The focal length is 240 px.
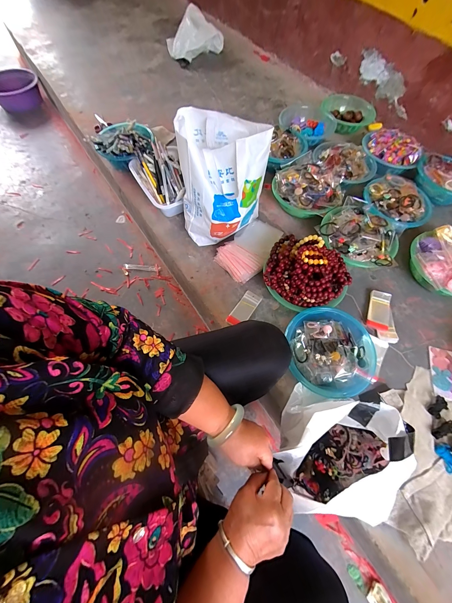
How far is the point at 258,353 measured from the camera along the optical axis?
17.09 inches

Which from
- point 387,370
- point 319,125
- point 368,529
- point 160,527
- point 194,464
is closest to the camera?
point 160,527

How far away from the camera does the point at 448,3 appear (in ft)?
2.681

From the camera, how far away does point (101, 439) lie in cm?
20.7

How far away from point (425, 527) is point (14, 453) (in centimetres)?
76.6

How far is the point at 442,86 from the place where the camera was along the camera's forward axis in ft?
2.998

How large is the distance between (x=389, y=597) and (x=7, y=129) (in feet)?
8.821

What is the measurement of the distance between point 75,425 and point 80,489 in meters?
0.045

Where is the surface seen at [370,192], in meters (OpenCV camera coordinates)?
(0.506, -0.380, 0.841)

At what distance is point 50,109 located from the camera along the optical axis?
1542mm

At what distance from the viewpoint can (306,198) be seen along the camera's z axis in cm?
81.2

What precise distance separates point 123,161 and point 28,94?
4.221 ft

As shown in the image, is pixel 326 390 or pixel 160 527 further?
pixel 326 390

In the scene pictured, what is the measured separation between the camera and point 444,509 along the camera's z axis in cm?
52.7

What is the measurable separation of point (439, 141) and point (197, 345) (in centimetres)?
135.0

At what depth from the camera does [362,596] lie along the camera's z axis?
61.6cm

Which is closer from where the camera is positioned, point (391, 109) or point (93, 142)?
point (93, 142)

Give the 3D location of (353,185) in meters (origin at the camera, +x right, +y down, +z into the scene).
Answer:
(0.480, -0.436, 0.903)

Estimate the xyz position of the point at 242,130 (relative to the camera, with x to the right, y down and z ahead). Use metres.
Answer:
(0.042, -0.432, 0.608)

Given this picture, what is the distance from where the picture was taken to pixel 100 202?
46.26 inches

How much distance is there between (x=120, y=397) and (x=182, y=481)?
0.570 feet

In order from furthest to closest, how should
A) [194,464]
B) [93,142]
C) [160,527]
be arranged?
[93,142] → [194,464] → [160,527]

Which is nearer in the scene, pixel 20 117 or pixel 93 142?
pixel 93 142
